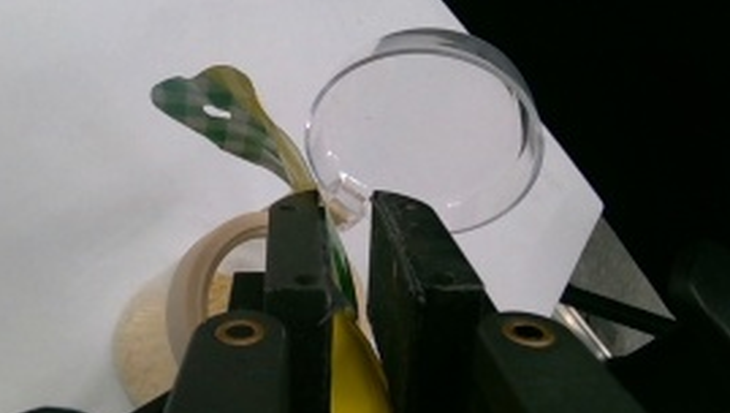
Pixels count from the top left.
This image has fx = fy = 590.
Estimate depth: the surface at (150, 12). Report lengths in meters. The depth is 0.333 meters.
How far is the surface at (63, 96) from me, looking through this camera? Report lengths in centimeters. It's about 28.4 centimeters away.
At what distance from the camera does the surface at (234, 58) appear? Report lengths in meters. It's about 0.359 meters away.
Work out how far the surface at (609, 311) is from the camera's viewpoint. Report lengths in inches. It's roughly 55.8 inches from the lens.
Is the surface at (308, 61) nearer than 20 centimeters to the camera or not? no
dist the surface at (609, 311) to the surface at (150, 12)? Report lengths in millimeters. 1326 millimeters
